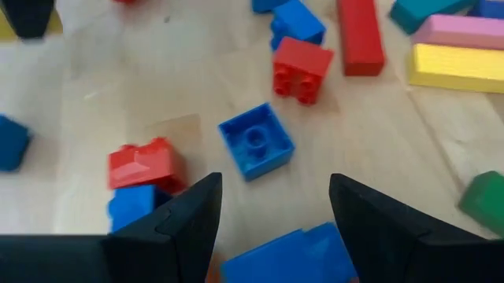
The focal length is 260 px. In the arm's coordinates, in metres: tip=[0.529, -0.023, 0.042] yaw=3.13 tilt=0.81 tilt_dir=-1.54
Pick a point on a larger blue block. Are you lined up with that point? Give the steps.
Larger blue block: at (287, 255)
Spot straight below the gripper: (275, 208)
Offset right in the picture ≈ 0.003 m
Offset up in the picture ≈ -0.026 m
Picture right, in the arm's axes = (cos(yaw), sin(yaw)) = (cos(3.13), sin(3.13)) = (-1.000, 0.012)
Picture up, in the arm's axes = (-sin(yaw), cos(yaw)) = (-0.012, -1.000)
Move = offset right × picture right + offset up × picture up = 0.003 × (-1.000, 0.012) + (-0.026) × (-0.012, -1.000) = (-0.003, 0.026) m
Goal = tip + move = (0.529, -0.023) + (-0.003, 0.026) = (0.526, 0.003) m
Length of the move = √((-0.003)² + 0.026²) = 0.026 m
Lined up (within 0.02 m)? 0.026 ≥ 0.02, so no
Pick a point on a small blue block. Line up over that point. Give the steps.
Small blue block: at (256, 141)
Spot straight below the gripper: (275, 208)
Offset right in the picture ≈ -0.010 m
Offset up in the picture ≈ 0.033 m
Picture right, in the arm's axes = (cos(yaw), sin(yaw)) = (cos(3.13), sin(3.13)) = (-1.000, 0.012)
Picture up, in the arm's axes = (-sin(yaw), cos(yaw)) = (-0.012, -1.000)
Move = offset right × picture right + offset up × picture up = -0.010 × (-1.000, 0.012) + 0.033 × (-0.012, -1.000) = (0.010, -0.033) m
Goal = tip + move = (0.529, -0.023) + (0.010, -0.033) = (0.539, -0.056) m
Length of the move = √(0.010² + (-0.033)²) = 0.034 m
Already lined up (within 0.02 m)? 0.034 ≥ 0.02, so no
